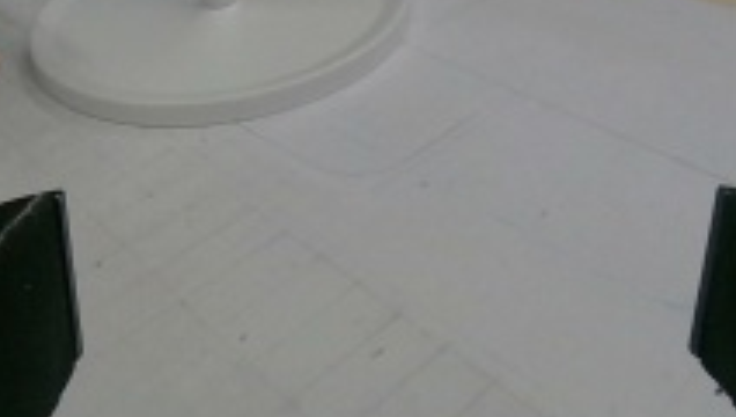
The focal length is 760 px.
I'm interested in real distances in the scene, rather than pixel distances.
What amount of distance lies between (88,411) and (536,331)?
140mm

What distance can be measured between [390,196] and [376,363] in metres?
0.080

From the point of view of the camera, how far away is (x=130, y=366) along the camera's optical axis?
236 millimetres

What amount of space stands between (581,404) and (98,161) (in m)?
0.218

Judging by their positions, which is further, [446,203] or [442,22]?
[442,22]

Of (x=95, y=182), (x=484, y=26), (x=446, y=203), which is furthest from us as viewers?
(x=484, y=26)

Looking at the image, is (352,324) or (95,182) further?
(95,182)

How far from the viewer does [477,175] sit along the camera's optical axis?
30.2cm

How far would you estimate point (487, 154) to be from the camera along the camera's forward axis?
12.23 inches

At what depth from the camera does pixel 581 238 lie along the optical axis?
27.3 centimetres

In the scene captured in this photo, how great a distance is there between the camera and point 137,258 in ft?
0.898

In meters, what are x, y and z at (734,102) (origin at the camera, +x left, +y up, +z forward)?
(-0.153, 0.045, 0.329)

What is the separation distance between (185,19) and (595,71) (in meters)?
0.210

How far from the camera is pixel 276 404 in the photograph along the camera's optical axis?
0.735 feet

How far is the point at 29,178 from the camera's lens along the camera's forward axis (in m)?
0.313

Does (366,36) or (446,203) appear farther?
(366,36)

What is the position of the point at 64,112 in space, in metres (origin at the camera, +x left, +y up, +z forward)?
(0.146, 0.046, 0.352)

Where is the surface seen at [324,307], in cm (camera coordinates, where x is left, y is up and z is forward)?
(1.5, -3.3, 25.3)

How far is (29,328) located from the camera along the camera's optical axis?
0.081m

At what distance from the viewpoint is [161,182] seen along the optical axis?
1.010ft

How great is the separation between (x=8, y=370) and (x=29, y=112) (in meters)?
0.311

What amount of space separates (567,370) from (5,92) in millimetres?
300

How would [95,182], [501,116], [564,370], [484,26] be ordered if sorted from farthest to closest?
[484,26]
[501,116]
[95,182]
[564,370]
